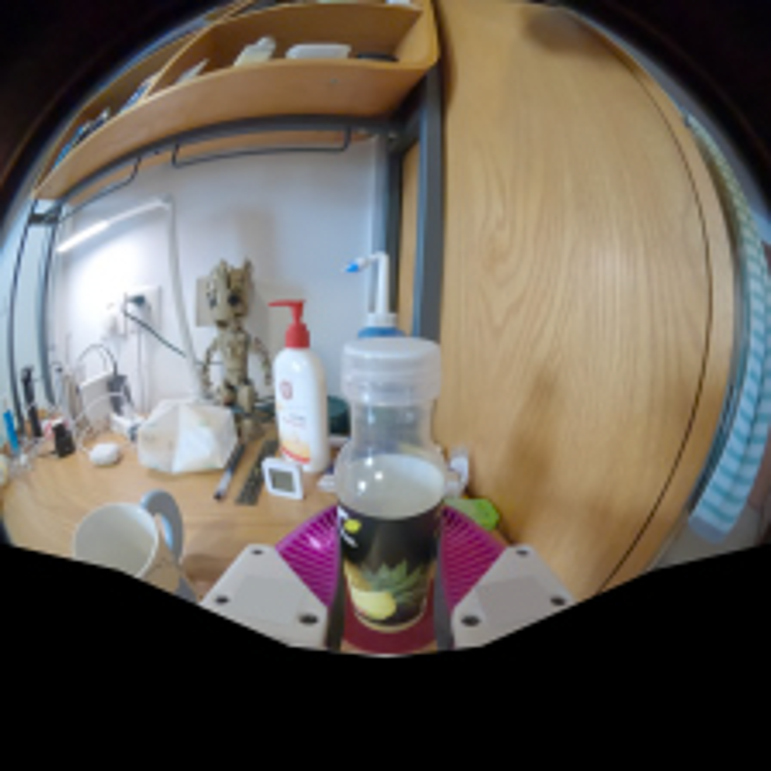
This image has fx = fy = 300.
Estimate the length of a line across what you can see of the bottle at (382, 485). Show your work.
True size ≈ 3.9 cm
Opposite edges: (335, 485), (442, 485)
Apparent size = 442 − 335 = 107 px
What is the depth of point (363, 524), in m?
0.10
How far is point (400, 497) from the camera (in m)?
0.10
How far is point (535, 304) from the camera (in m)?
0.21
